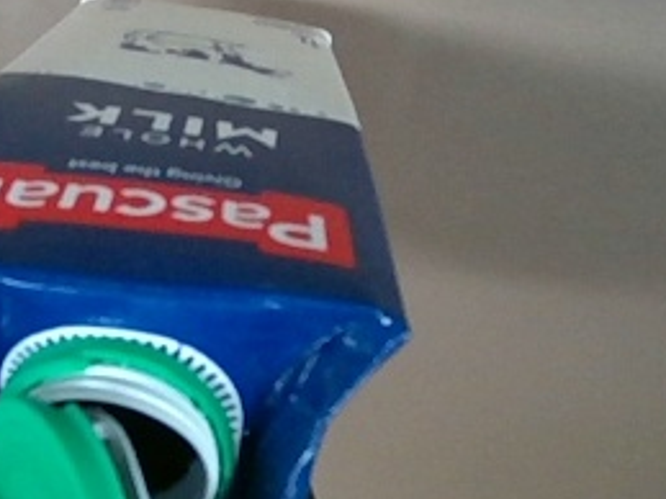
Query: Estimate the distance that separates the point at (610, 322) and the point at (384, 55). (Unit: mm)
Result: about 139 mm
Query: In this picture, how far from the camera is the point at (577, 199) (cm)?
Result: about 39.2 cm
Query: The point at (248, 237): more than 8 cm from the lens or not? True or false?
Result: true
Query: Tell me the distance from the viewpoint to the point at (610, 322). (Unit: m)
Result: about 0.412 m
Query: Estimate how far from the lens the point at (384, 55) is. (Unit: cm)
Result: about 36.9 cm
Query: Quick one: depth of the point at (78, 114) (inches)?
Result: about 7.0 in
